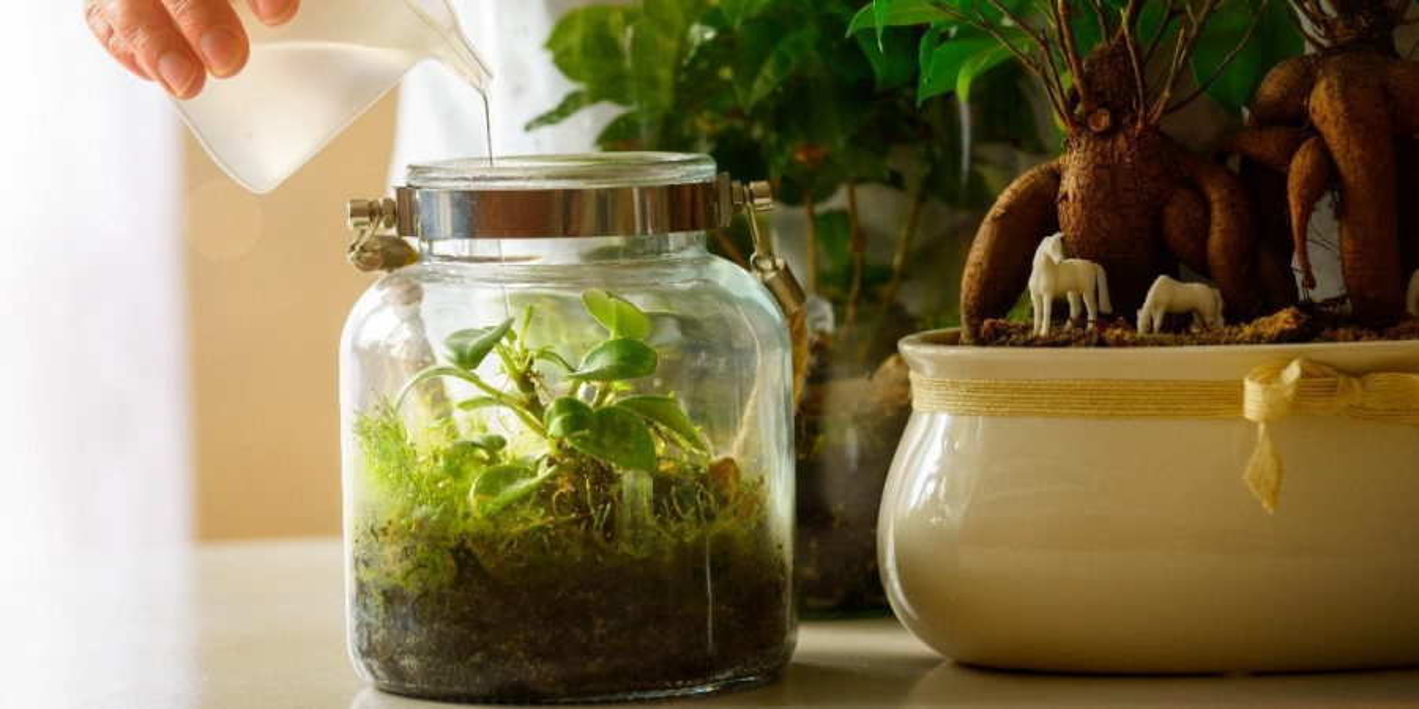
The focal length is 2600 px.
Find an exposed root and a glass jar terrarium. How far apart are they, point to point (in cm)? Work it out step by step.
Exposed root: pixel (1364, 178), depth ~ 104.6 cm
Glass jar terrarium: pixel (563, 438), depth ~ 102.1 cm
Offset across the image ~ 33.8 cm
Depth offset = 104.6 - 102.1 = 2.5 cm
Total distance = sqrt(offset across the image**2 + depth offset**2) = sqrt(33.8**2 + 2.5**2) = 33.9 cm
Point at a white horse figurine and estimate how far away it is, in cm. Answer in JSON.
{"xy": [1065, 284], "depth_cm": 106.2}
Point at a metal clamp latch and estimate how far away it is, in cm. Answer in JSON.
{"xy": [763, 252], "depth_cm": 113.9}
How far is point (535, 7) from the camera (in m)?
1.236
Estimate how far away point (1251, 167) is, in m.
1.093
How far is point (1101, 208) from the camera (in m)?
1.070
